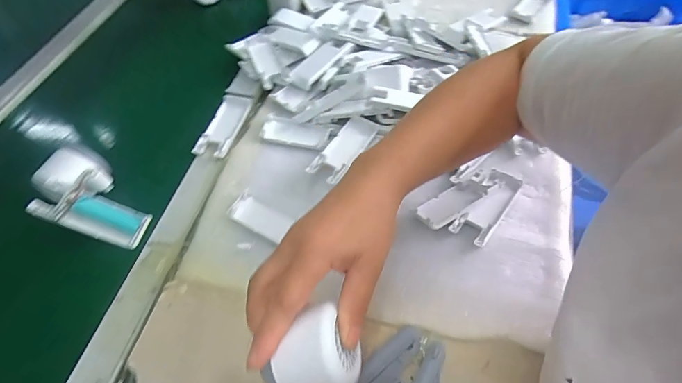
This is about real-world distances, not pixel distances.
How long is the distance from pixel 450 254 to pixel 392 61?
293 mm

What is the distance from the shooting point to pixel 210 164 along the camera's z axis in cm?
47.7

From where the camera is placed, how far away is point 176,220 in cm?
43.5

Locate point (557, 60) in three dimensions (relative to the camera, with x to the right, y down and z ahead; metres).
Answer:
(0.161, -0.098, 0.290)

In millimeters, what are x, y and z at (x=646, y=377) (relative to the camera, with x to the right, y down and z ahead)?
(162, 99, 206)

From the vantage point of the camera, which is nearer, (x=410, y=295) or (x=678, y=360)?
(x=678, y=360)

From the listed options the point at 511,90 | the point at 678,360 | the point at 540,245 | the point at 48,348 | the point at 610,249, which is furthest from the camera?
the point at 48,348

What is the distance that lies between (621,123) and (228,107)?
44.3cm

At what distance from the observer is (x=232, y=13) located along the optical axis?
2.371ft

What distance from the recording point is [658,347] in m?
0.205

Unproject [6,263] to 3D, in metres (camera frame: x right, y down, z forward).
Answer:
(-0.539, 0.116, 0.625)

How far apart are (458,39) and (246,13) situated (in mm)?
391

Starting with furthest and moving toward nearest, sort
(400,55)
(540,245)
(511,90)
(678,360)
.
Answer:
1. (400,55)
2. (540,245)
3. (511,90)
4. (678,360)

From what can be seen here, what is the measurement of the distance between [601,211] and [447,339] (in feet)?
0.597

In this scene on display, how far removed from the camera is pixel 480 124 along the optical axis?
0.327 metres

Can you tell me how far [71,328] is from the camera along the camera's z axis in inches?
25.58

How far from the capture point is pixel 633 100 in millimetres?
230

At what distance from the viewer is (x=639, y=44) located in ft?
0.814

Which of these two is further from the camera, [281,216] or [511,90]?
[281,216]

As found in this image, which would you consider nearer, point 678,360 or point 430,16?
point 678,360

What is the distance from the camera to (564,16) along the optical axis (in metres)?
0.713

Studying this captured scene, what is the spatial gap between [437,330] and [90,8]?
2.638ft

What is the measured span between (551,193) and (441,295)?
18.9 cm
